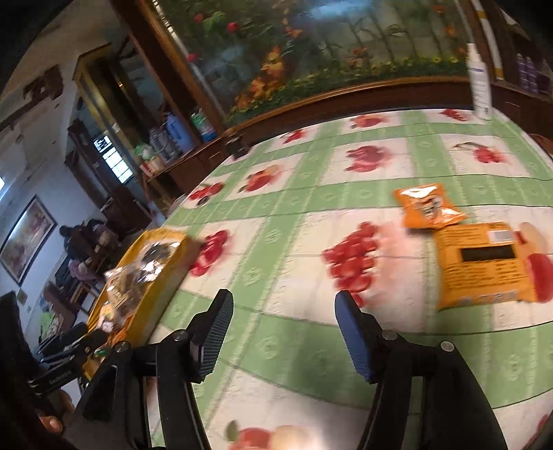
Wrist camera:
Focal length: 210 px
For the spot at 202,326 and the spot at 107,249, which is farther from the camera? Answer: the spot at 107,249
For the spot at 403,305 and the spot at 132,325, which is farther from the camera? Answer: the spot at 132,325
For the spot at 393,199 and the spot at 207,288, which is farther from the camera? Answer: the spot at 207,288
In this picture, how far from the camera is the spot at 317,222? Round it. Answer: 24 centimeters
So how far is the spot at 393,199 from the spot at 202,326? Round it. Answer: 22 centimeters
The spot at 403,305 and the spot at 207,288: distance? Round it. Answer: 22 centimeters
